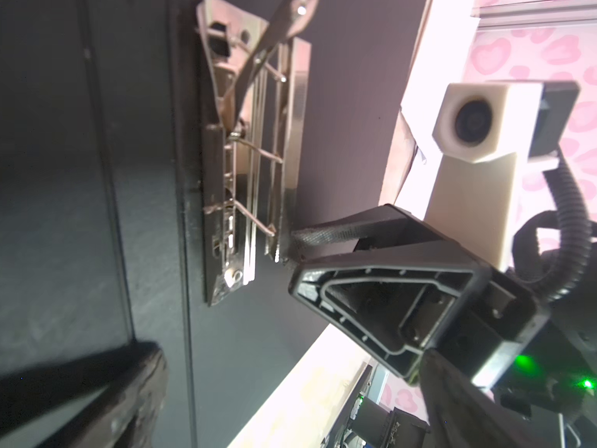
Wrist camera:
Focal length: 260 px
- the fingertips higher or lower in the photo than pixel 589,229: lower
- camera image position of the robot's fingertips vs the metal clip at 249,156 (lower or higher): lower
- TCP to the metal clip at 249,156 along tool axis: 0.039 meters
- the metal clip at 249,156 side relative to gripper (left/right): left
